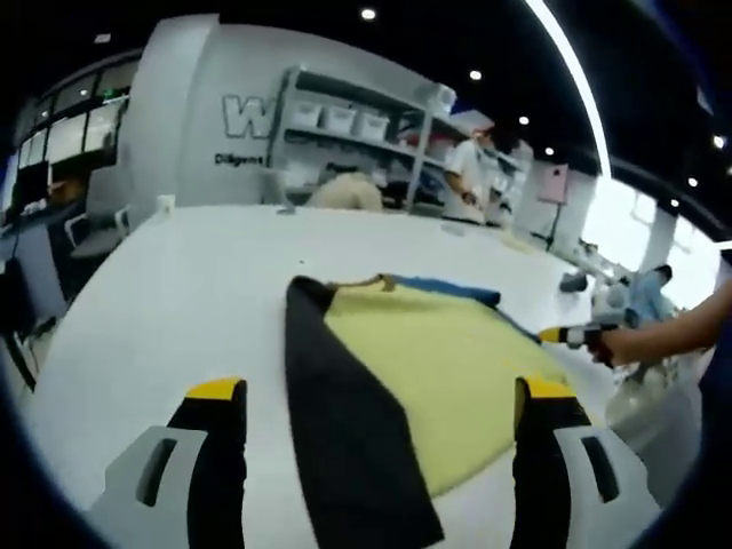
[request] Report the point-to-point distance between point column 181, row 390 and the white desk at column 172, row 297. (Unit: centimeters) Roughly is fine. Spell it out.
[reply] twenty-one centimetres
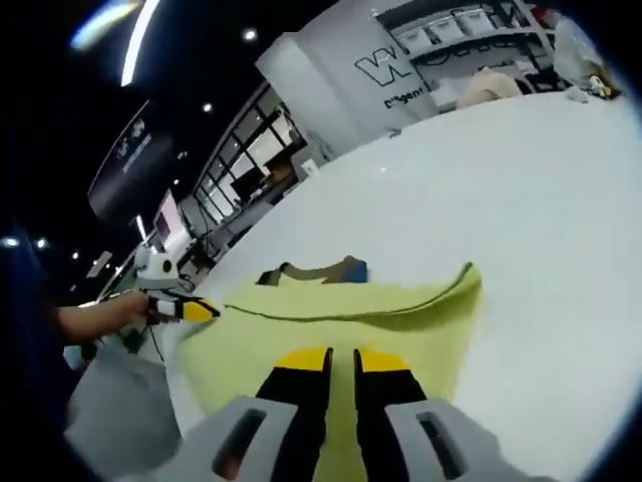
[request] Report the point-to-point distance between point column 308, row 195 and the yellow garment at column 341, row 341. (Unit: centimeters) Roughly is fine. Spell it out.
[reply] sixty centimetres
